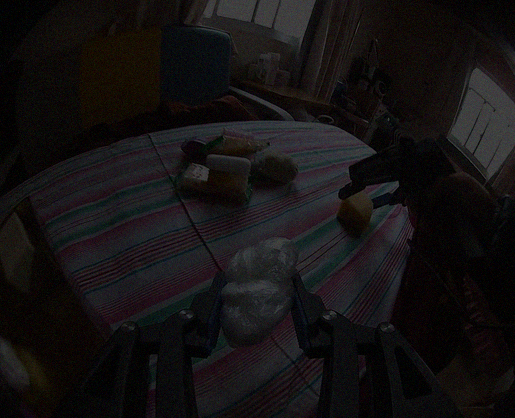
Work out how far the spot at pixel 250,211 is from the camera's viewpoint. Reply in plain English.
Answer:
The estimated depth of the spot at pixel 250,211 from the camera is 26.3 cm.
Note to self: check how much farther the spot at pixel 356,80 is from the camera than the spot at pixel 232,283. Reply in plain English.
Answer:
Behind the spot at pixel 232,283, at a greater camera distance, sits the spot at pixel 356,80, by 156.4 cm.
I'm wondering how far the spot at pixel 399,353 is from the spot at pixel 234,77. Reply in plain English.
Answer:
The estimated distance from the spot at pixel 399,353 to the spot at pixel 234,77 is 151.1 cm.
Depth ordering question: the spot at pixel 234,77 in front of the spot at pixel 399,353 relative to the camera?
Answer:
no
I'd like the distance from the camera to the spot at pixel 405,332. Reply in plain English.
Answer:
The picture puts the spot at pixel 405,332 at a depth of 16.1 cm.
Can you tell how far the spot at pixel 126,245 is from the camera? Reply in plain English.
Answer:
The distance from the camera to the spot at pixel 126,245 is 18.4 cm.
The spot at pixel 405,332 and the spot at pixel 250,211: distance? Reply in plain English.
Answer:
A string stretched from the spot at pixel 405,332 to the spot at pixel 250,211 would measure 26.1 cm.
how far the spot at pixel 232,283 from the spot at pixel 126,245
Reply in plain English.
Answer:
A straight line from the spot at pixel 232,283 to the spot at pixel 126,245 would be 15.4 cm long.
